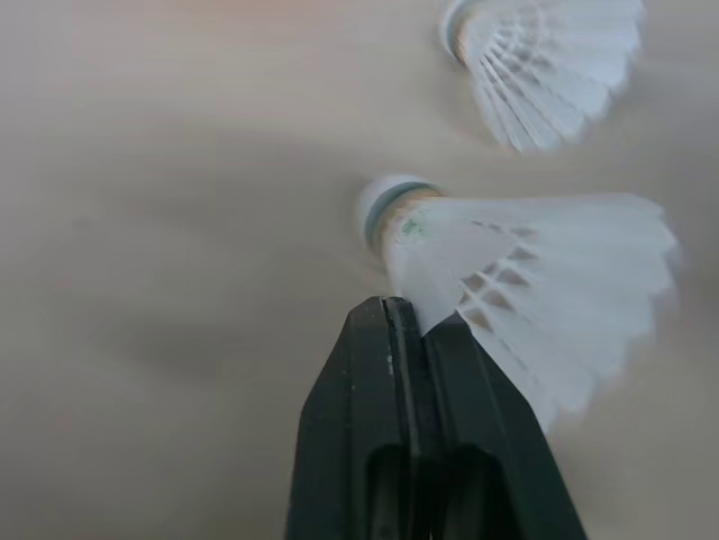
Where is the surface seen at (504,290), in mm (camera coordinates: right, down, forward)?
(35, 5, 108)

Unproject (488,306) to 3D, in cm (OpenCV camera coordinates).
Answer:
(3.1, 0.9, 10.8)

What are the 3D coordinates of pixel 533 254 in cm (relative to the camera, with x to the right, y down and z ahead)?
(4.3, -0.4, 11.1)

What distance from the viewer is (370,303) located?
0.269ft

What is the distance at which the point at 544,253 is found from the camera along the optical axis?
111 millimetres

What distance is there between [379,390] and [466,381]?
1.3 cm

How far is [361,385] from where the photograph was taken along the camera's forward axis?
2.47 inches

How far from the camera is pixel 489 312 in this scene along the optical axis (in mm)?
108

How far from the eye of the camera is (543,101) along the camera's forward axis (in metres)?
0.159

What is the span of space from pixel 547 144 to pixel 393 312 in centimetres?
10.5

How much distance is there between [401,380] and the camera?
0.211ft

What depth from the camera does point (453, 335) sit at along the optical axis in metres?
0.072

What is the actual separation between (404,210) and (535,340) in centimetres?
4.5

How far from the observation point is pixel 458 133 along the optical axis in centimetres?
16.1

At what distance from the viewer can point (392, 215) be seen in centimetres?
11.6
